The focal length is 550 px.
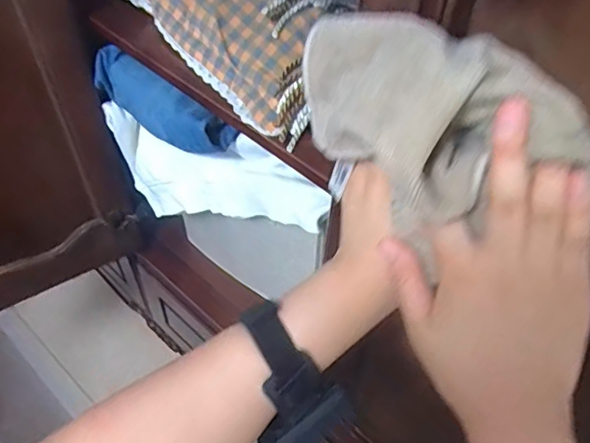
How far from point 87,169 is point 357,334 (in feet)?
1.865

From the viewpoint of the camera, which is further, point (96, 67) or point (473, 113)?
point (96, 67)

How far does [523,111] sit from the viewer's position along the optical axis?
10.41 inches

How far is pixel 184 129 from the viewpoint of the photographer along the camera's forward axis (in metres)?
0.620

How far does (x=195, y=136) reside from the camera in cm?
60.7

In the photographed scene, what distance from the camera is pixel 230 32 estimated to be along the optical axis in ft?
1.838

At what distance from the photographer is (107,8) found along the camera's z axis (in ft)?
2.088

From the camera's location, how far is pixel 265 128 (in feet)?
1.738

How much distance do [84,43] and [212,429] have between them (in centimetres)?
52.6

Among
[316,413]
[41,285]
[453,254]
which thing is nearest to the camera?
[453,254]

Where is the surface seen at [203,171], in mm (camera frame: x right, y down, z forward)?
(-112, -61, 677)

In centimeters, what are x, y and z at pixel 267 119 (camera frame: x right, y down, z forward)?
(-2.7, -9.7, 52.8)

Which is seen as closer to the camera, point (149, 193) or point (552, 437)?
point (552, 437)

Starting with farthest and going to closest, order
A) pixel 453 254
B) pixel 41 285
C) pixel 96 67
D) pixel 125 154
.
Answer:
pixel 41 285 → pixel 125 154 → pixel 96 67 → pixel 453 254

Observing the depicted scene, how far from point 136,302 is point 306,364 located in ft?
2.968

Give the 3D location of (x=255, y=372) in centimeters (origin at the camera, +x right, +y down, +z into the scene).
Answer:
(-2.4, 9.1, 33.3)

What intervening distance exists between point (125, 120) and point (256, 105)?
11.25 inches

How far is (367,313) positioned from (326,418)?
8.3 cm

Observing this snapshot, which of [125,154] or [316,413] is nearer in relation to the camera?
[316,413]

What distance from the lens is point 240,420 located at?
1.089 ft

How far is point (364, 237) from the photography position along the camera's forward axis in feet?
1.160

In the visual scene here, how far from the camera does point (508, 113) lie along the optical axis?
268mm

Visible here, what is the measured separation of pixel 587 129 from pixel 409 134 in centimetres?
8.1
